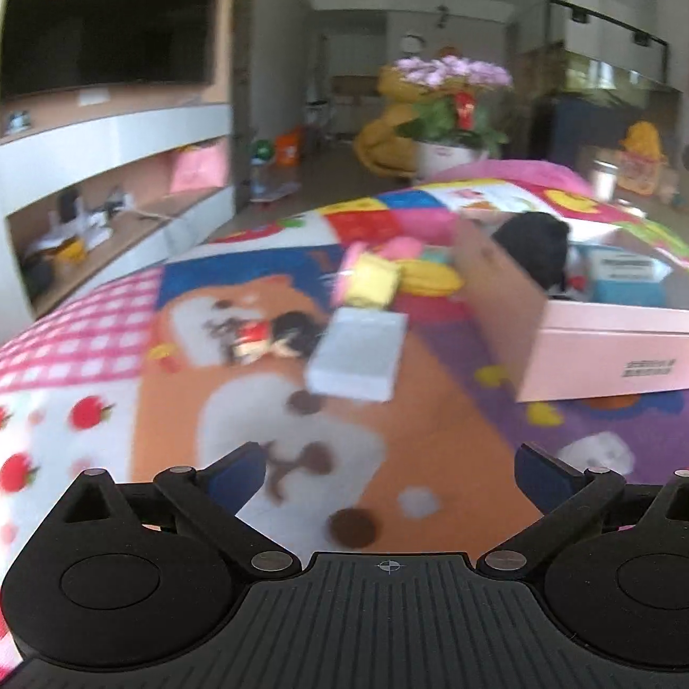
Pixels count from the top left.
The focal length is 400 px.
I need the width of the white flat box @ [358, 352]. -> 5.1 cm
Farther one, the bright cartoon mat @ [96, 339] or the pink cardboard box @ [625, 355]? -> The bright cartoon mat
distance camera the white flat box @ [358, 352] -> 24.0 cm
